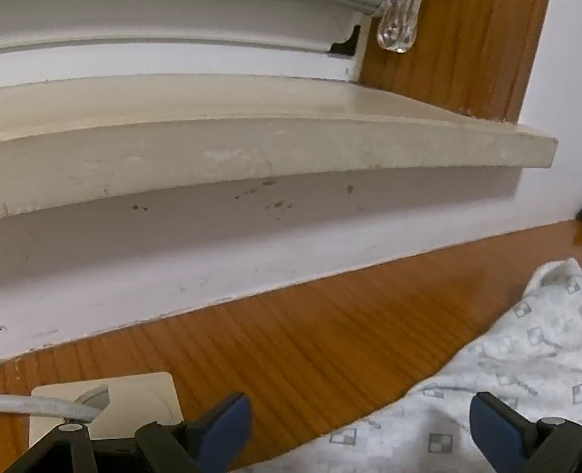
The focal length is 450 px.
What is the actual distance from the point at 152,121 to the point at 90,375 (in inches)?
4.57

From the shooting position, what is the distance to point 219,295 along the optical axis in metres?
0.250

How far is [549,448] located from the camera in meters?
0.074

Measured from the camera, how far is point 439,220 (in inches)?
13.50

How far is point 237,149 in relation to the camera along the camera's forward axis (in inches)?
6.83

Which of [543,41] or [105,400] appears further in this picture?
[543,41]

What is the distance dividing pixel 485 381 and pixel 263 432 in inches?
3.97

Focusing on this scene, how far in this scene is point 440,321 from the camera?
0.871ft

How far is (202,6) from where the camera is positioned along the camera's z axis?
10.33 inches

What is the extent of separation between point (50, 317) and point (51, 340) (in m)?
0.013

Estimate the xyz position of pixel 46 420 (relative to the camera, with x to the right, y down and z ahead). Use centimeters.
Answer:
(-10.6, 7.2, 15.8)

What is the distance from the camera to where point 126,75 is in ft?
0.813

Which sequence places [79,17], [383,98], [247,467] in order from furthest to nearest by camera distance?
[383,98] > [79,17] > [247,467]

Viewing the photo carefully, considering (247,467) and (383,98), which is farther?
(383,98)

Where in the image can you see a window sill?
(231, 132)

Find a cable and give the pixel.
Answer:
[20, 405]

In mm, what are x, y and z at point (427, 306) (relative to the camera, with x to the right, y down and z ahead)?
(87, 44, 277)

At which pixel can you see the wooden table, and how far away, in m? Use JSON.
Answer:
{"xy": [292, 337], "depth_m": 0.233}

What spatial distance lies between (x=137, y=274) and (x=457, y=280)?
8.77 inches

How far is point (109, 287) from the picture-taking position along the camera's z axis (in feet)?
0.682
